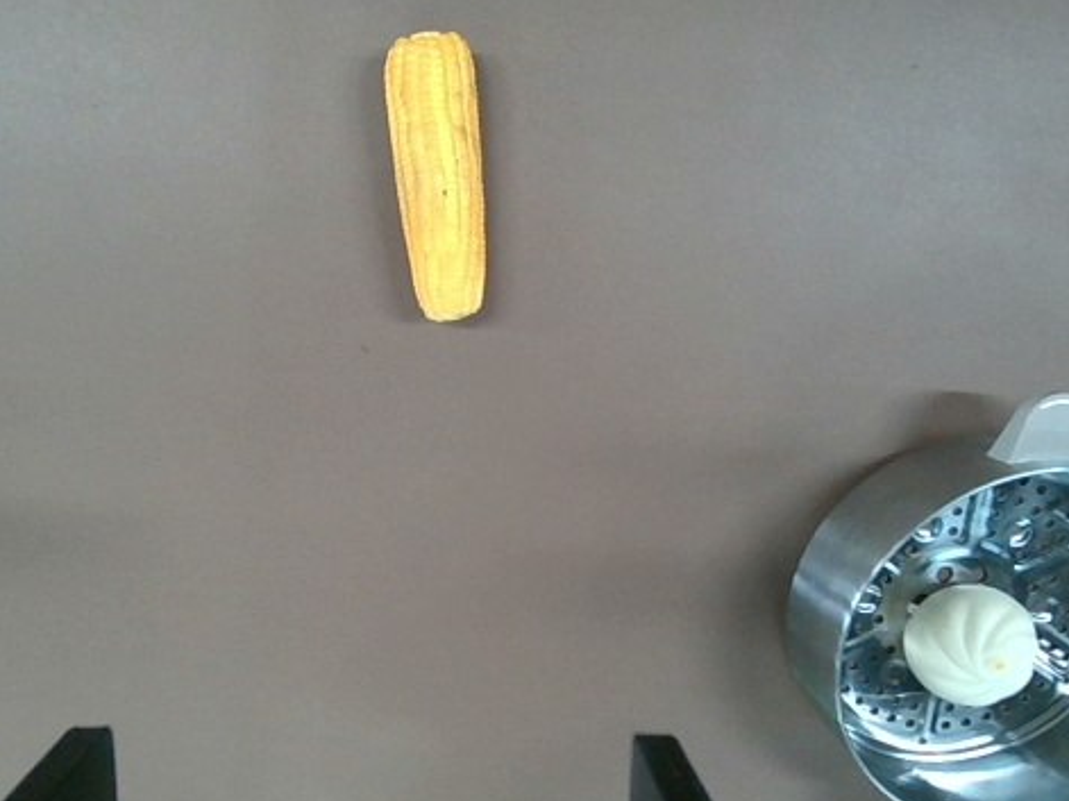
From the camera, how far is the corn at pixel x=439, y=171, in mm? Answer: Approx. 478 millimetres.
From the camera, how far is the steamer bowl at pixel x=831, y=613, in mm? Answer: Approx. 527 millimetres.
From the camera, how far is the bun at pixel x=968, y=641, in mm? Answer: Approx. 550 millimetres.
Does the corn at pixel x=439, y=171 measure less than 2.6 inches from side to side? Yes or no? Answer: Yes.
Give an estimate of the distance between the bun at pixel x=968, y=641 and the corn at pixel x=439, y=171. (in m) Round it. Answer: Approx. 0.44 metres.
